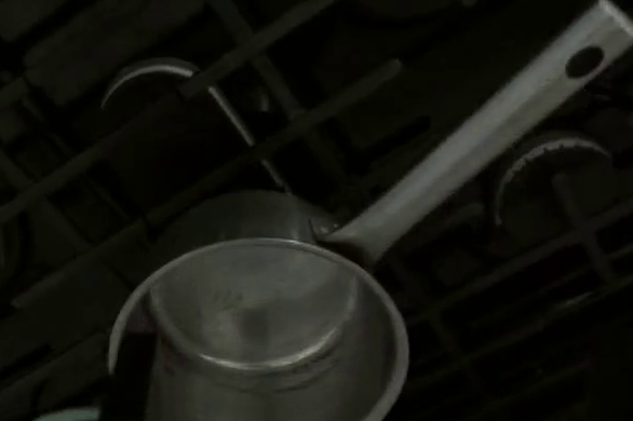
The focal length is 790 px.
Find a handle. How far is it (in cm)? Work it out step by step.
Pixel: (492, 126)
Endpoints: (355, 249), (625, 14)
Size in pixels = √((625 - 355)² + (249 - 14)²) = 358 px
Physical size ≈ 14.6 cm
Depth = focal length × physical size / size in pixels = 790 × 14.6 / 358 = 32.2 cm
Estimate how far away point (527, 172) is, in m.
0.49
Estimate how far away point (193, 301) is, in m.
0.48
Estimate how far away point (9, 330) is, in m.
0.52
